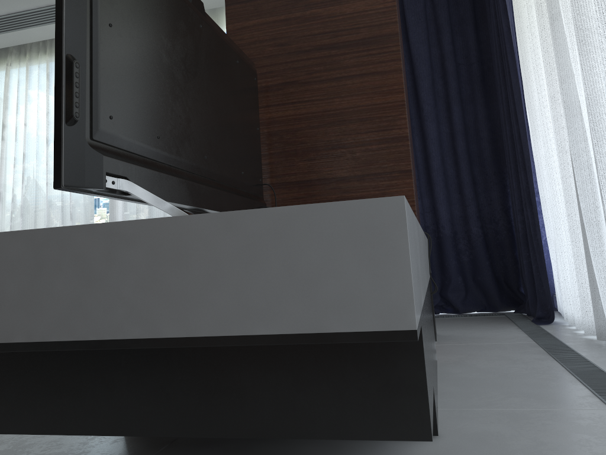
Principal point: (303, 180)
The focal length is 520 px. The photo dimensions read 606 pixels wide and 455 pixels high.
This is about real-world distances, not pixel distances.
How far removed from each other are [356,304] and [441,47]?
11.5 ft

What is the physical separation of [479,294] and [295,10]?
237 cm

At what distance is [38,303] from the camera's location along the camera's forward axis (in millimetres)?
872

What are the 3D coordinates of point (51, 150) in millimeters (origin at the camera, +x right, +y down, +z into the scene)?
(-2243, -272, 4657)

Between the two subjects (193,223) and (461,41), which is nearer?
(193,223)

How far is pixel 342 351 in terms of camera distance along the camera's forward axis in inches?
35.9

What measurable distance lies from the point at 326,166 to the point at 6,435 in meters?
1.44

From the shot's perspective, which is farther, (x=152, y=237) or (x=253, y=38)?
(x=253, y=38)

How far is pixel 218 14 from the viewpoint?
4400 millimetres

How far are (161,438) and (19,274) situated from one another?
0.68m

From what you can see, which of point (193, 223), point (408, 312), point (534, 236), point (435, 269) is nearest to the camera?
point (408, 312)

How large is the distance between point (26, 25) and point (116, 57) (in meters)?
3.92

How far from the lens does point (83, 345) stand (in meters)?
0.84

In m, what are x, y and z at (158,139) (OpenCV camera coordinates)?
(-0.37, -0.11, 1.33)

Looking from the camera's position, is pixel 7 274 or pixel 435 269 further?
pixel 435 269

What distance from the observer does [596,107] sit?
1.93 metres

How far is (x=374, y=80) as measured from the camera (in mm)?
2253

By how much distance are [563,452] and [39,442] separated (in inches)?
49.6

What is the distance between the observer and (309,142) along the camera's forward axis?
2287 millimetres

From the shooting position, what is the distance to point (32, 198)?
469cm

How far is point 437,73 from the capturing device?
12.9 feet

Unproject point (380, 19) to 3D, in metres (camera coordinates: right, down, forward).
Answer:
(0.34, -0.71, 2.28)

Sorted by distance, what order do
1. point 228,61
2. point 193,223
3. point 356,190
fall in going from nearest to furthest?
point 193,223
point 228,61
point 356,190
